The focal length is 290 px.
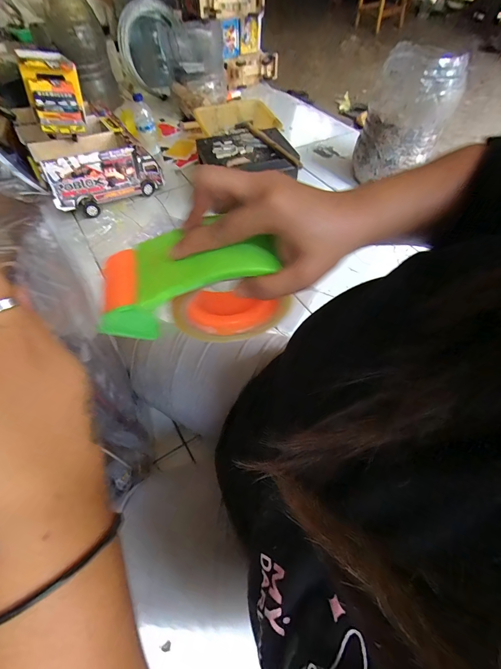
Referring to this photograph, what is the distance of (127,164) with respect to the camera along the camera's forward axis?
2.823 ft

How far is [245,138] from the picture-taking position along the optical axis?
3.006 feet

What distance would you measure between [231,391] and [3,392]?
32.9 centimetres

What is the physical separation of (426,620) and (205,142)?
3.506ft

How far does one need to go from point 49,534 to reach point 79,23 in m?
1.64

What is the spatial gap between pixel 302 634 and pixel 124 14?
1.93 m

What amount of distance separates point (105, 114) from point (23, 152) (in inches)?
11.03

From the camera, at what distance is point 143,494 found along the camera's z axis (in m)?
0.37

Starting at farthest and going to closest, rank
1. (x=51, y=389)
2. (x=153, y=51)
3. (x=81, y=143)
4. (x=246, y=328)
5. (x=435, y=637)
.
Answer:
1. (x=153, y=51)
2. (x=81, y=143)
3. (x=246, y=328)
4. (x=51, y=389)
5. (x=435, y=637)

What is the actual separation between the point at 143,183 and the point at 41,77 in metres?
0.32

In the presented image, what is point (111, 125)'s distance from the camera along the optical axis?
927mm

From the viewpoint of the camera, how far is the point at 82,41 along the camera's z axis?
109.9 centimetres

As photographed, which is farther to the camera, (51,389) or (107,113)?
(107,113)

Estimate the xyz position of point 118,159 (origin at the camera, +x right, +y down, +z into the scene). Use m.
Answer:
(-0.378, -0.498, 0.837)

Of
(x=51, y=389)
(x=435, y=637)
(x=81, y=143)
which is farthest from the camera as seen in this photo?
(x=81, y=143)

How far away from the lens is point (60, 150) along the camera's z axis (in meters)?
0.81

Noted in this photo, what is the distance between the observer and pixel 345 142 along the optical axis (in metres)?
1.24

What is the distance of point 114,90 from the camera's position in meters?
1.29

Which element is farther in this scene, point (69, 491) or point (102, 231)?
point (102, 231)

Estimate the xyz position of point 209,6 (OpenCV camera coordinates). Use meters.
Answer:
(-0.170, -1.349, 1.206)

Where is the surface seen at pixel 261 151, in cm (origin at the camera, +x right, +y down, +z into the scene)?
(3.3, -53.9, 86.2)

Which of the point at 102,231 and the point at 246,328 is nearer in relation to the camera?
the point at 246,328

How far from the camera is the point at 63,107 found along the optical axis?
0.75 m
